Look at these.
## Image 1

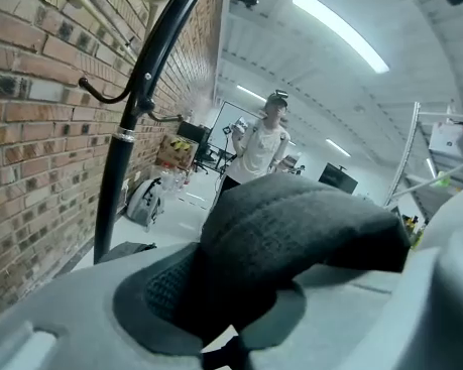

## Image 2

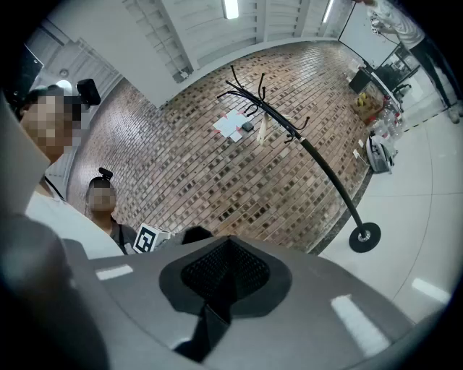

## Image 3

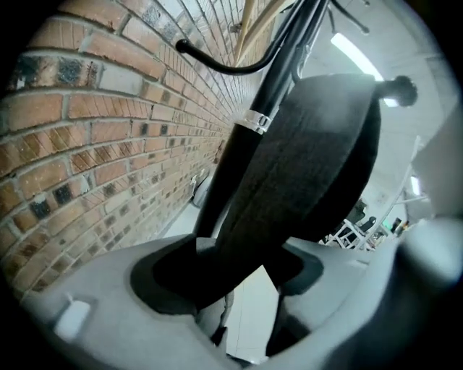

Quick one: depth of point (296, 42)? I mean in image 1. The distance between the lens and point (296, 42) is 1.71 metres.
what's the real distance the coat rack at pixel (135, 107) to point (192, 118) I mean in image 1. A string stretched from the coat rack at pixel (135, 107) to point (192, 118) would measure 2.51 metres.
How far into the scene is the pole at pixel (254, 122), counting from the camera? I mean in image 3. The pole at pixel (254, 122) lies at roughly 0.11 metres from the camera.
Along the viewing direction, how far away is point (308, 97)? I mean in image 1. Point (308, 97) sits 3.25 metres from the camera.
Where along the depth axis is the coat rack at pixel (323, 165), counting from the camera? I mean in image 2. Seen from the camera, the coat rack at pixel (323, 165) lies at a depth of 0.57 metres.
